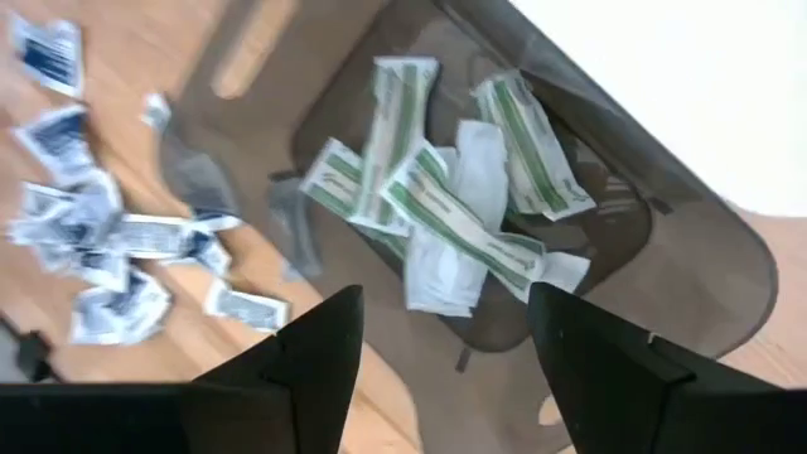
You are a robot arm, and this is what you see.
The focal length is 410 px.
Q1. Measure the sideways offset of the small white packet at 405,76 from the jaws.
A1. left 1.0 cm

Q2. How much more must the gripper move forward for its fingers to be level with the small white packet at 405,76?
A2. 11.7 cm

Q3. For the hand to aim right at the small white packet at 405,76, up or down according to its camera?
A3. up

